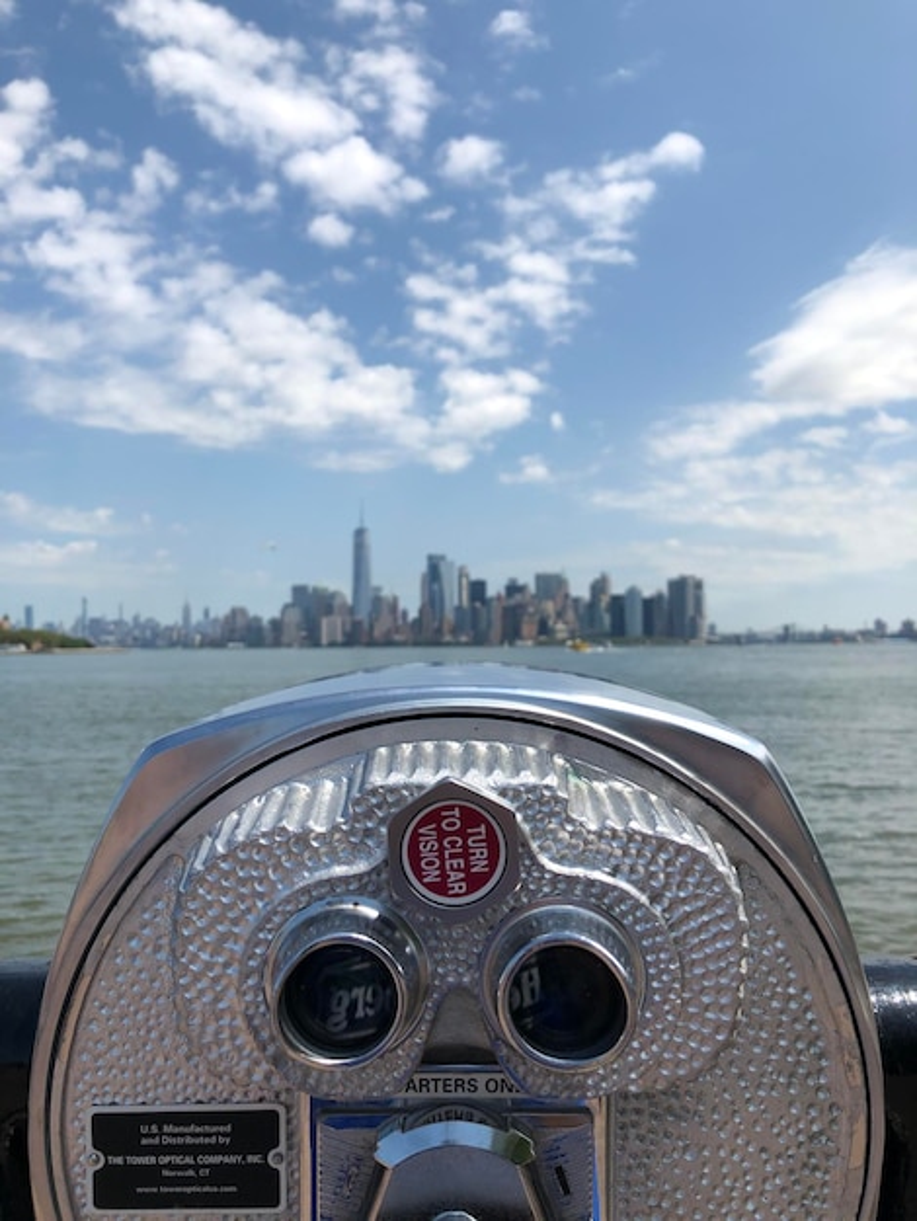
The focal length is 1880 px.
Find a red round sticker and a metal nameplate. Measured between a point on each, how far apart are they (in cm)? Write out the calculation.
Red round sticker: at (453, 853), depth ≈ 57.0 cm
Metal nameplate: at (188, 1159), depth ≈ 60.4 cm
Gap in the image plane ≈ 13.3 cm
Depth gap = 60.4 - 57.0 = 3.4 cm
Straight-line distance = √(gap in the image plane² + depth gap²) = √(13.3² + 3.4²) = 13.7 cm
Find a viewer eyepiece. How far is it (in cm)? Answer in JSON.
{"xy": [344, 982], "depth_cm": 57.5}
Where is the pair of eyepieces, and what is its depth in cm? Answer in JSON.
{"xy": [389, 976], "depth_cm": 56.9}
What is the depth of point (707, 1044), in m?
0.575
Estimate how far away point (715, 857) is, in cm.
58.3
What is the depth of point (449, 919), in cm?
57.2
